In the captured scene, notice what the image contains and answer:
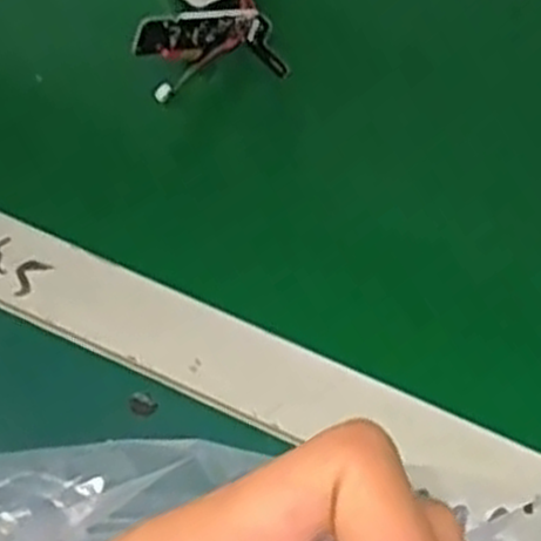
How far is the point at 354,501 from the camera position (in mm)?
148

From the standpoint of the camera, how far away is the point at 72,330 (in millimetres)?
432

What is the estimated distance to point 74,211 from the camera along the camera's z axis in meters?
0.724

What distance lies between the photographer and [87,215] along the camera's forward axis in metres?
0.727

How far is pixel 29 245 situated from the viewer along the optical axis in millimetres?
453

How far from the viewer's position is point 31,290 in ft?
1.454

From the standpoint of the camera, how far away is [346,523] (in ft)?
0.486

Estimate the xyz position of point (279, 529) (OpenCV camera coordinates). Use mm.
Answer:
(1, 42, 151)

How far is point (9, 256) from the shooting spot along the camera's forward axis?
17.76 inches

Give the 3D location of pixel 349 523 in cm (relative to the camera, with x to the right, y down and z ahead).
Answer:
(1.3, 4.1, 14.8)

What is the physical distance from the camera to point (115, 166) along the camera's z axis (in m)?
0.724
